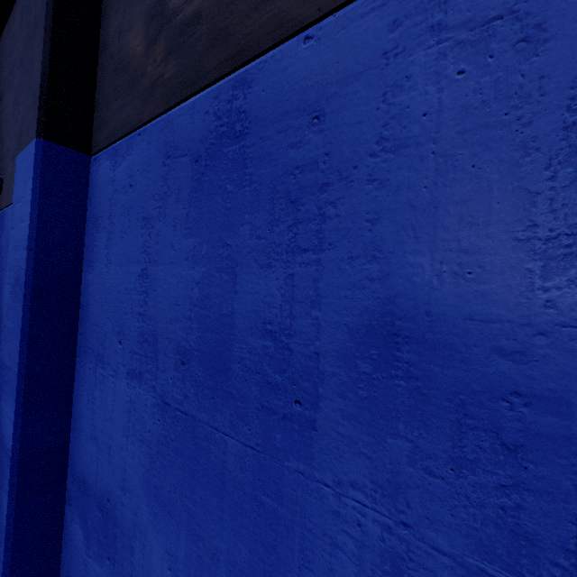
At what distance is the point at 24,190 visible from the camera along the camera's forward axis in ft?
10.7

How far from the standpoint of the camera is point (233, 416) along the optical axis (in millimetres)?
1812

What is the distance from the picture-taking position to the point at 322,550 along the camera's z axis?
1.40 metres

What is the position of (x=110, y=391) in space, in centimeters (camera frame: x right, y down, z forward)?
(-176, 102, 284)

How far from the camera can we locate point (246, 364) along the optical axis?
1.76 metres

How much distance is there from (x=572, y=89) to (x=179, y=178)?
7.43ft

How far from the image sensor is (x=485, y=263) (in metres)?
1.07

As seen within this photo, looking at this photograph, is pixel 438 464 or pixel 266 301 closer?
pixel 438 464

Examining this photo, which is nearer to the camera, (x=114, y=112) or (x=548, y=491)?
(x=548, y=491)

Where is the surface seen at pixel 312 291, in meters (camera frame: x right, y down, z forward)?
(0.13, 0.02, 1.51)

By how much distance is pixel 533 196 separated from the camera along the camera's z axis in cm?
100

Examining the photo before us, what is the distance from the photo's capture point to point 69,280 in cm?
335

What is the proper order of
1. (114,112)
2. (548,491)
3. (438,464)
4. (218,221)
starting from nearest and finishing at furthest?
(548,491) → (438,464) → (218,221) → (114,112)

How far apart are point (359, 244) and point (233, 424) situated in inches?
52.2

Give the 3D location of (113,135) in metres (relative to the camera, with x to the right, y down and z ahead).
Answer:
(-1.89, -1.65, 3.11)

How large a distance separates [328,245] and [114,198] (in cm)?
263

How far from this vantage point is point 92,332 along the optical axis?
3178 millimetres

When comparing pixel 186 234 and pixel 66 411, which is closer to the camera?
pixel 186 234

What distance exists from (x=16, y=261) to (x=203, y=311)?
9.48ft

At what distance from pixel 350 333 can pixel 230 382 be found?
902mm

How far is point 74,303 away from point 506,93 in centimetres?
415

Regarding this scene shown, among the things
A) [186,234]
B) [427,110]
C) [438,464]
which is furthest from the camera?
[186,234]

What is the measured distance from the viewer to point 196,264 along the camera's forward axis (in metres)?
2.12
